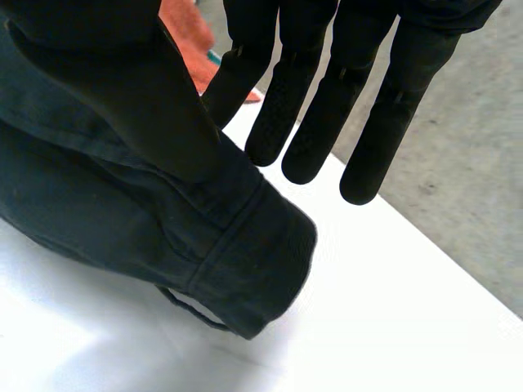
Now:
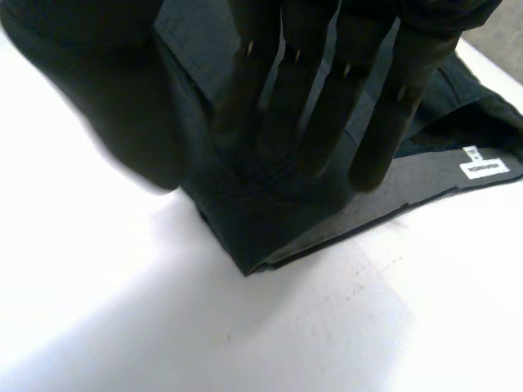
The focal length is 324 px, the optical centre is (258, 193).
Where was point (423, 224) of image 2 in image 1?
[280, 359]
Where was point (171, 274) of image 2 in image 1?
out of view
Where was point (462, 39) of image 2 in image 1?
[343, 163]
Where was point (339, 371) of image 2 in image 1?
out of view
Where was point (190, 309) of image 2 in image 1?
out of view
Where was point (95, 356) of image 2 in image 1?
out of view
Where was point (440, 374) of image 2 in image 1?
out of view
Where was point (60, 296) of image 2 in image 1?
out of view
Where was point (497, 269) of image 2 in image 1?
out of view
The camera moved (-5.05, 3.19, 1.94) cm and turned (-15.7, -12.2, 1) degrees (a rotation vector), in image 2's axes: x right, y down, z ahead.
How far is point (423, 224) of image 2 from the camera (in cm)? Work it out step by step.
Match in image 1: (280, 359)
Lens distortion: small
With the camera's turn undone = (280, 359) rotated by (15.7, 12.2, -1) degrees = (348, 261)
Shift in x = 348 - 423 = -75 px
Pixels from centre = 348 - 258 = 90 px
Depth = (focal length * move right - pixels from centre * move ahead) / shift = (324 * (-5.05) - 90 * 1.94) / (-75) = (-1636.2 - 174.6) / (-75) = -1810.8 / (-75) = 24.1 cm
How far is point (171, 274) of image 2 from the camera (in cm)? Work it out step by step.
Match in image 1: out of view, so can't triangulate
Depth by eye ≈ 16.2 cm
